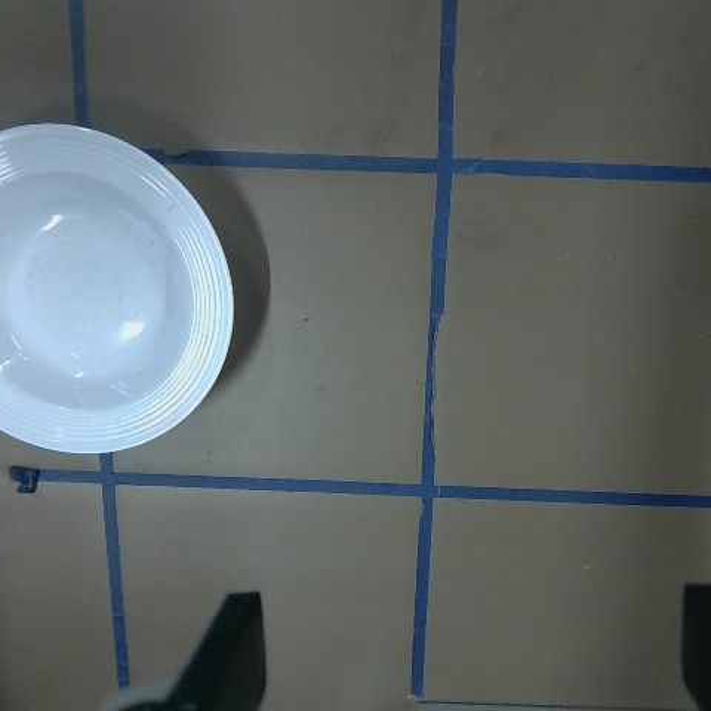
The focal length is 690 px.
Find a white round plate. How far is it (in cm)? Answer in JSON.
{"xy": [86, 296], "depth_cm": 49.1}
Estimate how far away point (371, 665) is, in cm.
56.4
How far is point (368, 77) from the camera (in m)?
0.456
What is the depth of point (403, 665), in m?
0.564
